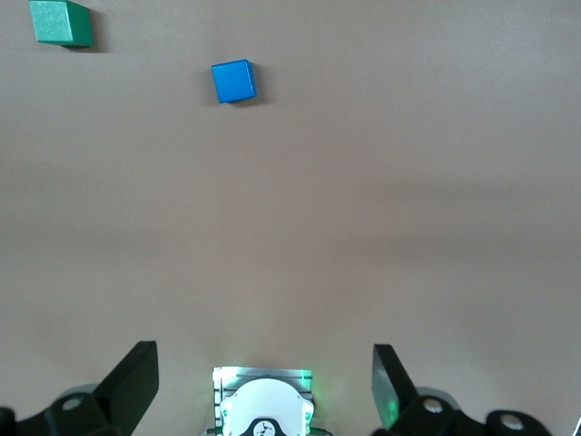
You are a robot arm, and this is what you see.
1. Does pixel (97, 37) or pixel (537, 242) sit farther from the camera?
Pixel (537, 242)
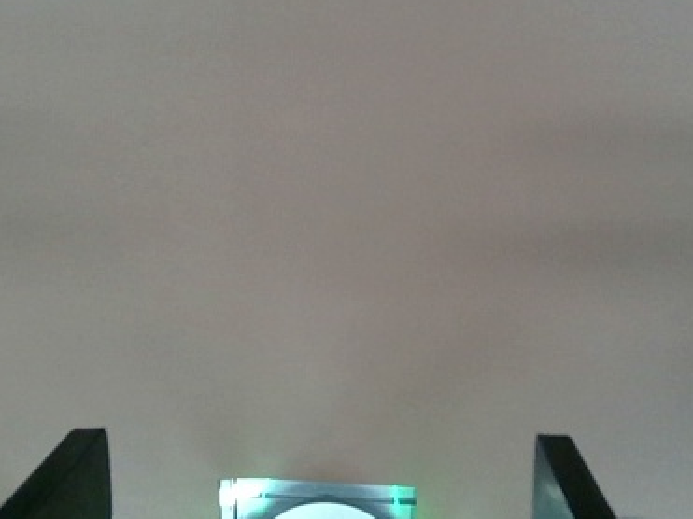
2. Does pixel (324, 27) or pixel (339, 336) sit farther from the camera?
Pixel (339, 336)
